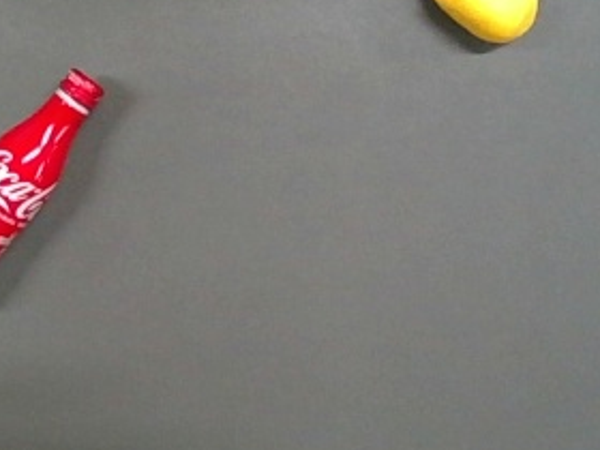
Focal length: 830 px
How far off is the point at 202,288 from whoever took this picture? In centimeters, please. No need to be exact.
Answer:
61 cm
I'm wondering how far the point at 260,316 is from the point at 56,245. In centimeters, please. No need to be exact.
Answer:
16 cm
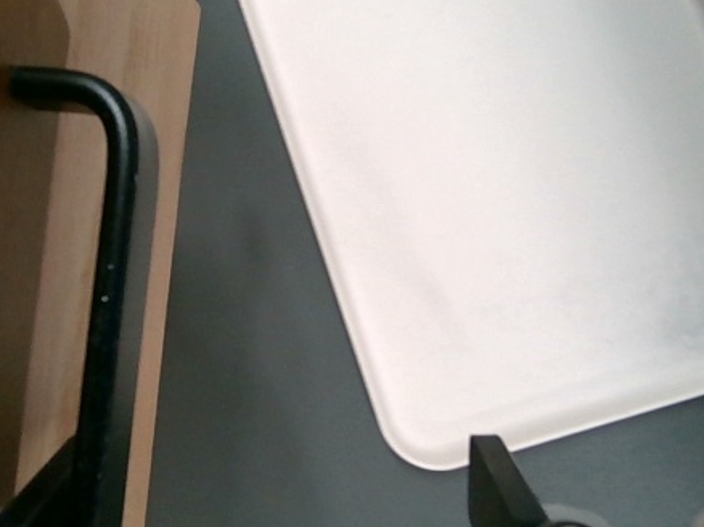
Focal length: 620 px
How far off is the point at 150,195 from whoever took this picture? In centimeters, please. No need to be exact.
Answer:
13 cm
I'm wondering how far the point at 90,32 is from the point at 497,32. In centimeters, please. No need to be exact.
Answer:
28 cm
